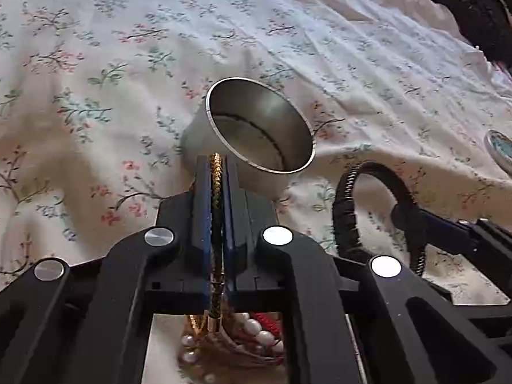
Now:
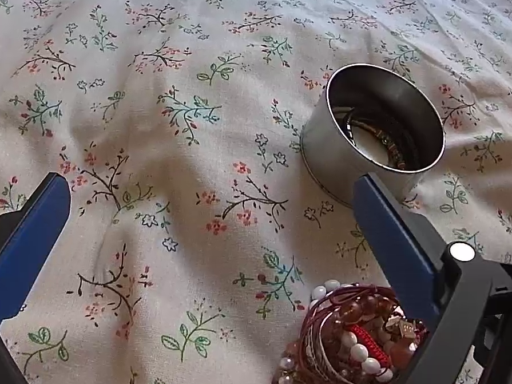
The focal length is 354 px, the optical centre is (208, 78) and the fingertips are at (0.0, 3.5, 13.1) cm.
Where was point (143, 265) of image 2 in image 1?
[46, 253]
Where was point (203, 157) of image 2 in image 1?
[96, 154]
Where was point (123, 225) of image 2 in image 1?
[25, 217]
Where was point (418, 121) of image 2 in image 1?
[290, 131]
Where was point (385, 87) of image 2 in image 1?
[259, 99]
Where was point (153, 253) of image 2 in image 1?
[55, 242]
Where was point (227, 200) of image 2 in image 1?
[119, 193]
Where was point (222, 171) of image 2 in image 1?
[114, 167]
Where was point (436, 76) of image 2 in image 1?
[309, 93]
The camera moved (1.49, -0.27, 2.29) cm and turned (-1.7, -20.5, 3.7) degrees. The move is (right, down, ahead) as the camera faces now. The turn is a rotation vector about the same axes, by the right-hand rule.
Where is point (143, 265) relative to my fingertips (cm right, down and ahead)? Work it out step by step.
In image 1: (46, 253)
Lens distortion: too large to triangulate
Estimated depth ≈ 16.3 cm
Right of the camera ≈ -3.4 cm
Down from the camera ≈ 9.7 cm
From the fingertips = (right, down, depth) − fingertips = (-3.4, 9.7, 16.3) − (0.0, 3.5, 13.1) = (-3.4, 6.2, 3.2) cm
Between the fingers? no
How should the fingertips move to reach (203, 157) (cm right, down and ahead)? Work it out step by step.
In image 1: (96, 154)
Lens distortion: too large to triangulate
Estimated depth ≈ 21.5 cm
Right of the camera = (x − centre x) × depth / focal length = (203 − 208) × 21.5 / 354 = -0.3 cm
Down from the camera = (y − centre y) × depth / focal length = (157 − 78) × 21.5 / 354 = 4.8 cm
From the fingertips = (right, down, depth) − fingertips = (-0.3, 4.8, 21.5) − (0.0, 3.5, 13.1) = (-0.3, 1.3, 8.4) cm
Between the fingers? no
